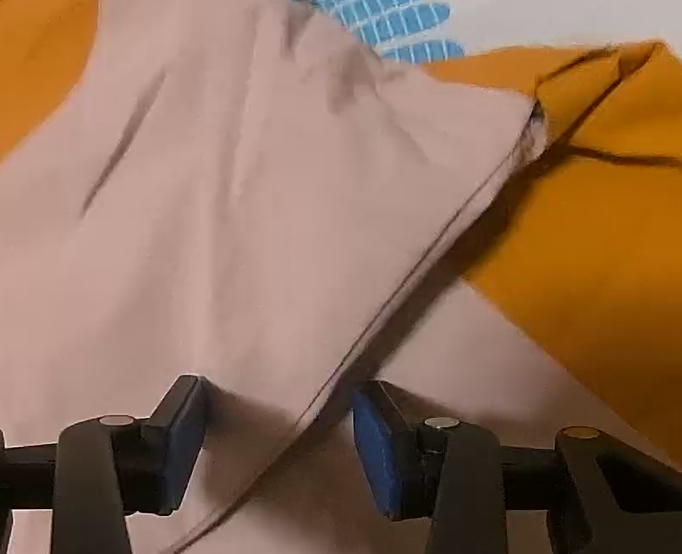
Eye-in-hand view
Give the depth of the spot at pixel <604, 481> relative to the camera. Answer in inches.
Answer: around 3.0 inches
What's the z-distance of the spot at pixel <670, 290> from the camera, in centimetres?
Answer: around 13.4 centimetres
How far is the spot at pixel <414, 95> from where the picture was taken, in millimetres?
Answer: around 158 millimetres
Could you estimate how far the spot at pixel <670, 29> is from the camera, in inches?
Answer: around 6.2 inches
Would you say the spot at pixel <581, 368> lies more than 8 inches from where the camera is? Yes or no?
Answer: no
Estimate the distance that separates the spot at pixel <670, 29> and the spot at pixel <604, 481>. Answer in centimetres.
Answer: around 14.0 centimetres
